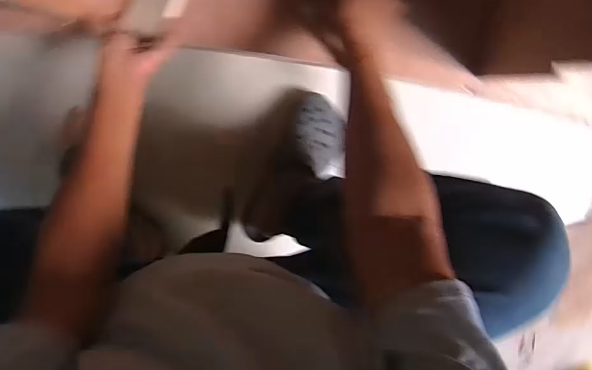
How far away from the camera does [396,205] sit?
1.150 ft

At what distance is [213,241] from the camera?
0.473 meters

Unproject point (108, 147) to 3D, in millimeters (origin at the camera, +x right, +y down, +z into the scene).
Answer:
(-205, -39, 399)

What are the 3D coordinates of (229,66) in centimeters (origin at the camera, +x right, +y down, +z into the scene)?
(-11.5, -21.2, 67.7)

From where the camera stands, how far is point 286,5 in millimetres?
560

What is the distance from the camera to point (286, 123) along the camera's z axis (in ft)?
2.229

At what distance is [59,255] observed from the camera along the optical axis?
0.323m

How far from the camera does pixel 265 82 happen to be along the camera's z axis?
676mm

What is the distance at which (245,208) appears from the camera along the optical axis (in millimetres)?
682

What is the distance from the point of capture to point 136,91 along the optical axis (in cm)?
43.8

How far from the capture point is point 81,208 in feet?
1.169

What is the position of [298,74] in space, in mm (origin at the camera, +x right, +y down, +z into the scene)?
(8, -192, 680)
